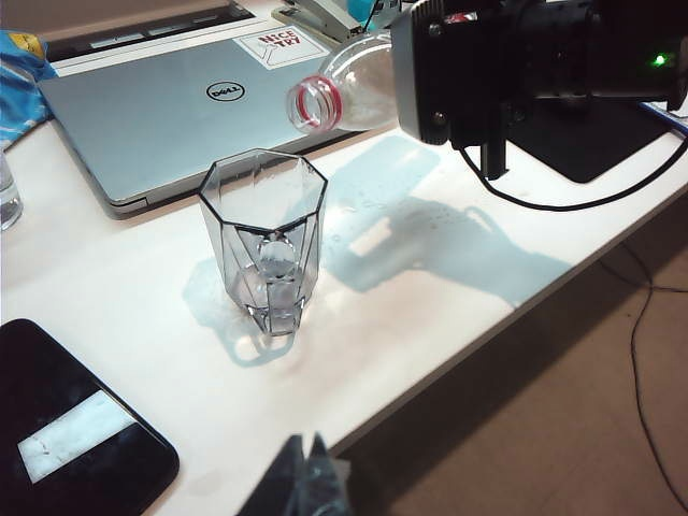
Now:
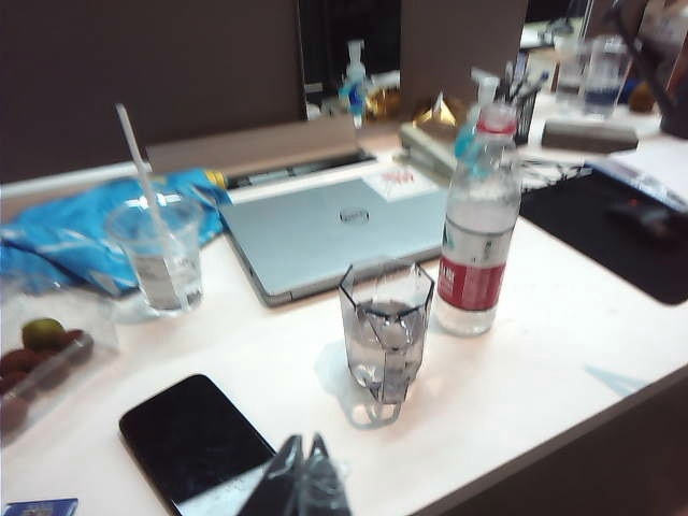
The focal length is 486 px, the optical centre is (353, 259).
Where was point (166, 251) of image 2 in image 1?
out of view
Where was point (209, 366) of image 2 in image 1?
[35, 305]
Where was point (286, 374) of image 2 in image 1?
[146, 306]
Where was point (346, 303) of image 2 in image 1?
[211, 218]
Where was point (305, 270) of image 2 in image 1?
[163, 166]
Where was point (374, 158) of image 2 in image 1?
[251, 16]
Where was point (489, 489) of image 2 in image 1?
[399, 411]
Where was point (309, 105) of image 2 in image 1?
out of view
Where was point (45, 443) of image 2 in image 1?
out of view
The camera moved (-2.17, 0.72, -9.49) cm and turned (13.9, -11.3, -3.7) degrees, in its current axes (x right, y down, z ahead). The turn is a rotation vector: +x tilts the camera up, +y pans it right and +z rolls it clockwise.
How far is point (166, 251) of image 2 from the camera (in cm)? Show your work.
Same point in image 1: out of view, so can't triangulate
Depth by eye ~ 47.6 cm
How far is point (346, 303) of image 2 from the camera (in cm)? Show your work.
Same point in image 1: (211, 218)
Lens distortion: small
With the camera's turn undone = (211, 218) rotated by (-13.9, 11.3, 3.7) degrees = (309, 330)
Shift in x = 309 - 346 = -37 px
Pixels from centre = 309 - 353 = -44 px
Depth = (focal length * move right - pixels from centre * move ahead) / shift = (486 * (-2.17) - (-44) * (-9.49)) / (-37) = (-1054.62 - 417.56) / (-37) = -1472.18 / (-37) = 39.8 cm
